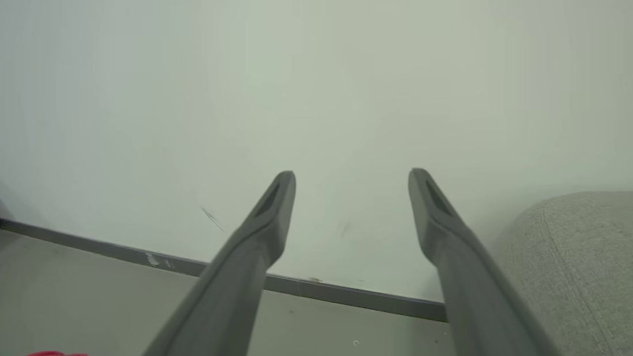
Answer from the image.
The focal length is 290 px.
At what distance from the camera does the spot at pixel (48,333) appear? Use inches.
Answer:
It's about 21.5 inches away.
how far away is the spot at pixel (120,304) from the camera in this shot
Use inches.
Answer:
23.4 inches, roughly.
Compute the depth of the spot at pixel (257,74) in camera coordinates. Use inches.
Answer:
Roughly 13.7 inches from the viewpoint.
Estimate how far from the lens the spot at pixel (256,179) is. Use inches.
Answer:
Looks like 17.4 inches.
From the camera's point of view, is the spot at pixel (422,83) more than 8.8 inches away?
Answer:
yes
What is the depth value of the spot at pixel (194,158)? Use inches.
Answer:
Around 18.1 inches.
